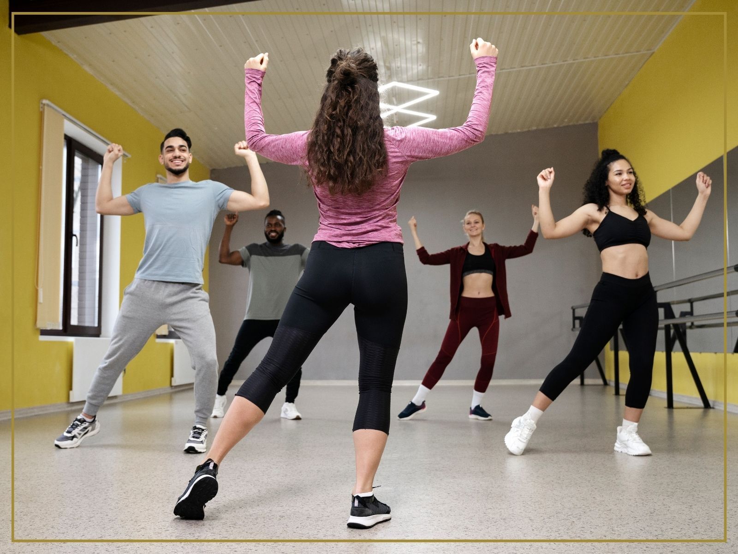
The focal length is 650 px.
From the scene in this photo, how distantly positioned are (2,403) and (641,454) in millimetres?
3696

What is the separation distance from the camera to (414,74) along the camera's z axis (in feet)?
19.3

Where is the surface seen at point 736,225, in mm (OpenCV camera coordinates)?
(2435, -344, 4281)

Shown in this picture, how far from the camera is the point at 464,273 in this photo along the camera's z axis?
3.92m

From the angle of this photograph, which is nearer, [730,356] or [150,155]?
[730,356]

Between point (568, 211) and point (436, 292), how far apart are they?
195cm

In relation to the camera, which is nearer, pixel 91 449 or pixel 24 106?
pixel 91 449

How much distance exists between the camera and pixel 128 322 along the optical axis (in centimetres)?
263

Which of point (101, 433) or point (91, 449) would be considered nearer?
point (91, 449)

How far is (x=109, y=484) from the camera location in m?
2.03

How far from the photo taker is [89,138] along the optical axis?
5391 mm

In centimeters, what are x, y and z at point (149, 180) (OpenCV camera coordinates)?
(-221, -97, 652)

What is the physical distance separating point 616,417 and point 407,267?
454cm

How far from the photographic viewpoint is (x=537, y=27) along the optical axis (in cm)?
523

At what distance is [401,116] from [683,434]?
14.3 feet

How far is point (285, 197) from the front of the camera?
28.1ft

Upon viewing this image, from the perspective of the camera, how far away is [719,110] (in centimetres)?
463

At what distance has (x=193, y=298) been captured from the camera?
2.66 meters

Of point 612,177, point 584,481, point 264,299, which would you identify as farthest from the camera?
point 264,299

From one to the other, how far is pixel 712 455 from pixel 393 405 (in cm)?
277

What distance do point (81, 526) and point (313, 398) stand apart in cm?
435

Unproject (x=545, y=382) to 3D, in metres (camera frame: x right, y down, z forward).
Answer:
(0.73, 0.44, 2.69)

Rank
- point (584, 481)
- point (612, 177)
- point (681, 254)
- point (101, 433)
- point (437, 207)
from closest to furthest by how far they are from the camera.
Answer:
point (584, 481) → point (612, 177) → point (101, 433) → point (681, 254) → point (437, 207)
